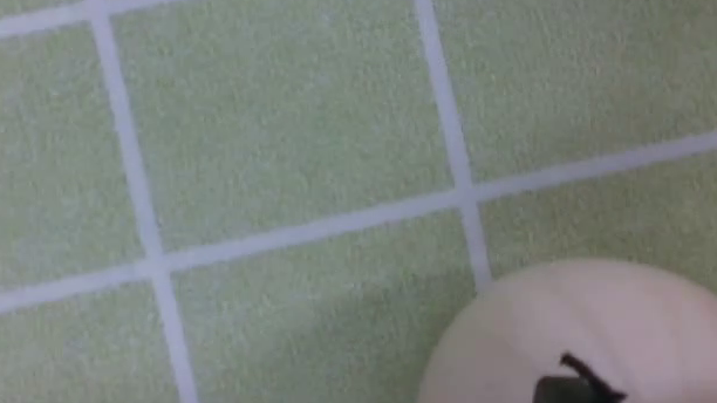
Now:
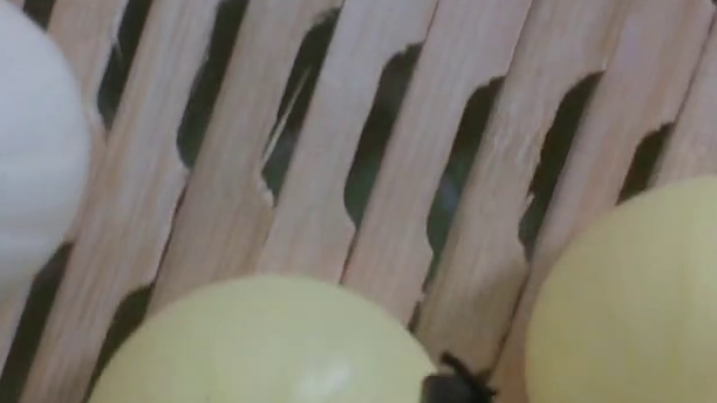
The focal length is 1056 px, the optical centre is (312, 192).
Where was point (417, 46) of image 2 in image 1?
out of view
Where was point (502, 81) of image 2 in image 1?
out of view
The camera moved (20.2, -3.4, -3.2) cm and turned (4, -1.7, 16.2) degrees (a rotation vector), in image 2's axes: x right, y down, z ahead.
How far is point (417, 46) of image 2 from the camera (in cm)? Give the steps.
In image 1: out of view, so can't triangulate
Depth ≈ 16.6 cm
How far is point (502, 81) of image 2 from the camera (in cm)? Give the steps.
In image 1: out of view, so can't triangulate
Depth ≈ 16.6 cm
